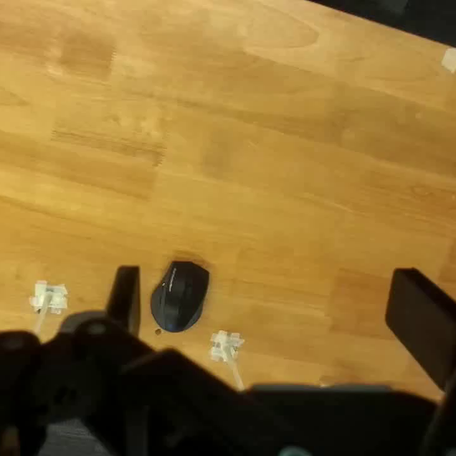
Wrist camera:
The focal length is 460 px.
**Question:** How wide is the black wireless mouse at pixel x=176, y=304 where the fingers would close on it? Tell me briefly.
**Answer:** Somewhere near 6.6 centimeters.

**Question:** Guess the length of the black wireless mouse at pixel x=176, y=304. Tell me briefly.
**Answer:** Best guess, 9.9 centimeters.

